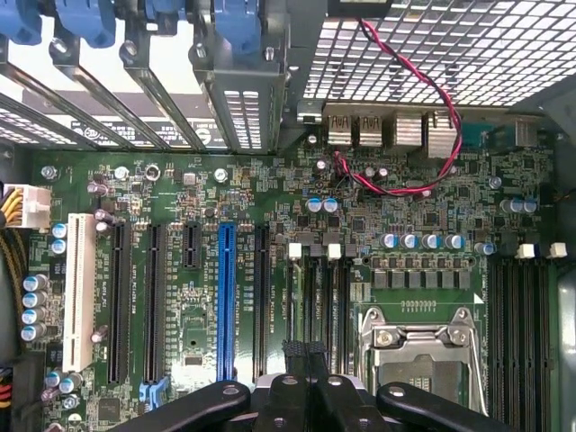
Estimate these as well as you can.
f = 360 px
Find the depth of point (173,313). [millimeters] 210 millimetres.
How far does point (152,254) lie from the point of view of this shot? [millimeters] 204 millimetres.
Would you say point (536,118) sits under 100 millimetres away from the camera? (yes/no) No.
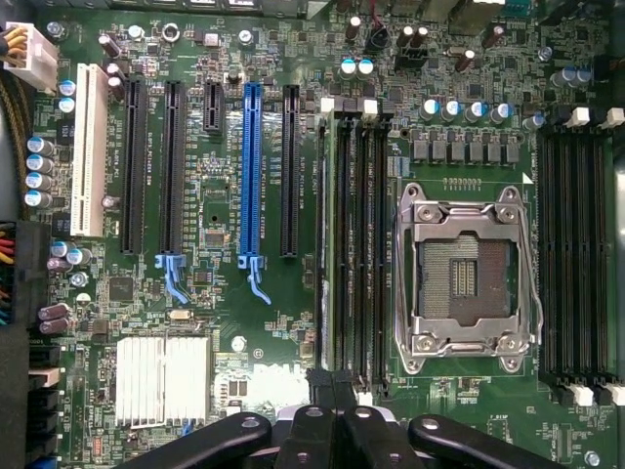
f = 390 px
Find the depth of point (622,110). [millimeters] 205 millimetres.
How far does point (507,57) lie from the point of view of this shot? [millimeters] 221 millimetres.
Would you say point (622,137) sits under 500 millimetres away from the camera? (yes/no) Yes.
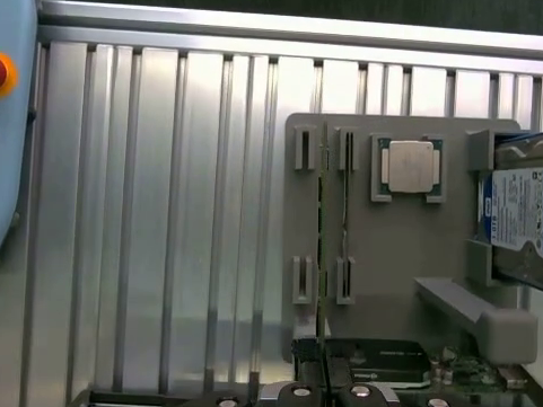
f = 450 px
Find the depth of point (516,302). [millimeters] 385 millimetres.
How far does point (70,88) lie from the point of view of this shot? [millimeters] 393 millimetres.
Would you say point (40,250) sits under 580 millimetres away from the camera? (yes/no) Yes.
